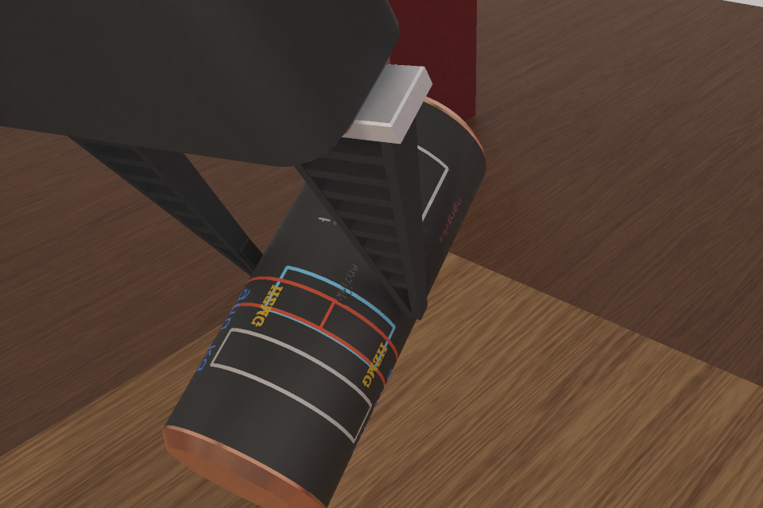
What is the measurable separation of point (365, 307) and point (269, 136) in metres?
0.099

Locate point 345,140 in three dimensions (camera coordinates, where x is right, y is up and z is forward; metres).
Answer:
(-0.008, 0.025, 0.193)

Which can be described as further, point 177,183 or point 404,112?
point 177,183

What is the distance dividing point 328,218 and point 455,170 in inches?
1.81

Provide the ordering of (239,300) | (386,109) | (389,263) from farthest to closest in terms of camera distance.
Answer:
(239,300)
(389,263)
(386,109)

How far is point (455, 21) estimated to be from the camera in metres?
2.879

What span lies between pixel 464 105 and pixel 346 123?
2965 mm

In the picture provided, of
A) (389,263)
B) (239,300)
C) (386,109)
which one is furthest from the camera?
(239,300)

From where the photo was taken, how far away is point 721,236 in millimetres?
2392

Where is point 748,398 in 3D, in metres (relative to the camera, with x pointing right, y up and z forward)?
(0.273, -0.107, 0.650)

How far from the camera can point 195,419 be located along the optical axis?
238 millimetres

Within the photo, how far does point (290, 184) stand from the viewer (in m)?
2.770

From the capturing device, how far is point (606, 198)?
2602 mm

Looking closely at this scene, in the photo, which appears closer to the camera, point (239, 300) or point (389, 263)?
point (389, 263)

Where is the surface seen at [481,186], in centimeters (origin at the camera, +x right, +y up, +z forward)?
(30.8, 20.7, 269.7)

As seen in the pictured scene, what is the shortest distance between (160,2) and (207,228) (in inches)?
5.40

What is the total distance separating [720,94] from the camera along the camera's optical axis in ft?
10.498

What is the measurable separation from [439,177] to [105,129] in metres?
0.115

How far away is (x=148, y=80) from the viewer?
0.164m

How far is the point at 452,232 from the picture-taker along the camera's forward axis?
283 millimetres

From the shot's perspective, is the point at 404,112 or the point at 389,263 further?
the point at 389,263

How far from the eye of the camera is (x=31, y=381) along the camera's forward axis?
2.015 meters

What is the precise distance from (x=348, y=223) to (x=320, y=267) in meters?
0.034
